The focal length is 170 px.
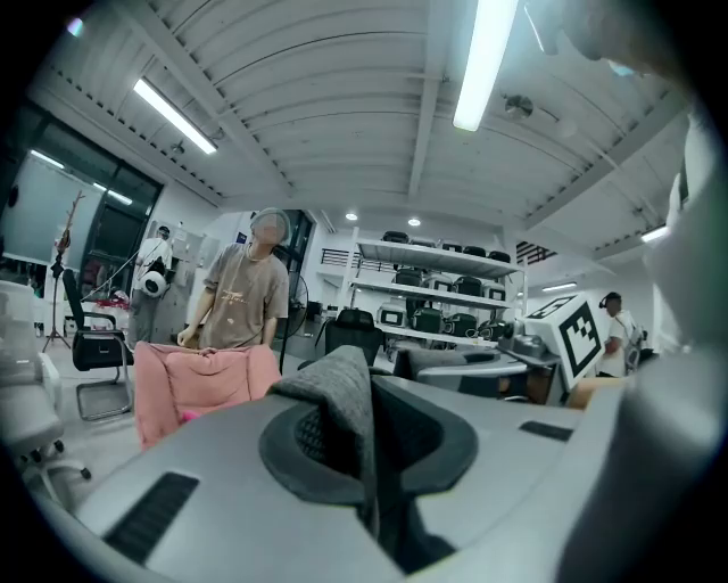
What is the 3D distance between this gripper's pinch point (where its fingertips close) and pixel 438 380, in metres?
0.07

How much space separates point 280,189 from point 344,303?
218.1 centimetres

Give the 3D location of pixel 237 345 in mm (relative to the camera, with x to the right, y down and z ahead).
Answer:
(-714, 311, 811)

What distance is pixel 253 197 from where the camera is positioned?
2779mm

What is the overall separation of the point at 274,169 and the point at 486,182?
2.95 metres

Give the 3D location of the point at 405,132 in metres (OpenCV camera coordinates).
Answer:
(0.426, -1.634, 1.382)

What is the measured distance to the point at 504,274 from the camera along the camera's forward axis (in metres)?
1.89

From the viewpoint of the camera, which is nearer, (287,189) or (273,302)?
(273,302)

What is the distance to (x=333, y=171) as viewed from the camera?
2.14 meters

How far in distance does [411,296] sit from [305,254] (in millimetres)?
6437

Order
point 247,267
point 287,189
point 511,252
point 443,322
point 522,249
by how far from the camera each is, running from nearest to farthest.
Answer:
point 247,267 → point 443,322 → point 511,252 → point 287,189 → point 522,249

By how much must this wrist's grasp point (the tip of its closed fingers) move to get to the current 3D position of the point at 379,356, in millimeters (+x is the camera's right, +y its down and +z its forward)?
(171, 745, 1856)

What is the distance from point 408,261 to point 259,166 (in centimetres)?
242.0

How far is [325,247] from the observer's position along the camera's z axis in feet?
27.41

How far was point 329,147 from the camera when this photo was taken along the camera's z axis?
5.626 feet

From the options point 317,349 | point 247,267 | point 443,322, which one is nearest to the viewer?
point 247,267

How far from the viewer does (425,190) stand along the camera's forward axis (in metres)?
2.25

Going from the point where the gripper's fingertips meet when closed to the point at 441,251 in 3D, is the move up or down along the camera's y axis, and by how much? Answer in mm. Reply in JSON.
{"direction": "up", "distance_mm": 473}

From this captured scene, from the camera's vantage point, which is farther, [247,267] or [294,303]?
[294,303]

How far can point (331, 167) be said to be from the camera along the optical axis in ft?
6.80

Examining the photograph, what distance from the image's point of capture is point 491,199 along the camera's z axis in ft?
6.61

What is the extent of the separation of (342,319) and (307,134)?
83.57 inches

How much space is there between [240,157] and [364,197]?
199.4cm

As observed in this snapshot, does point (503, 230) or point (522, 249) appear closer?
point (503, 230)

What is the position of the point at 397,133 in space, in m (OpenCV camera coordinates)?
(0.348, -1.645, 1.416)

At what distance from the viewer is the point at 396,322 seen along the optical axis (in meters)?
1.85

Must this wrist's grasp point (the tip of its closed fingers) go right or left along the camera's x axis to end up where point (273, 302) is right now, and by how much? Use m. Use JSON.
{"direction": "left", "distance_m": 0.537}
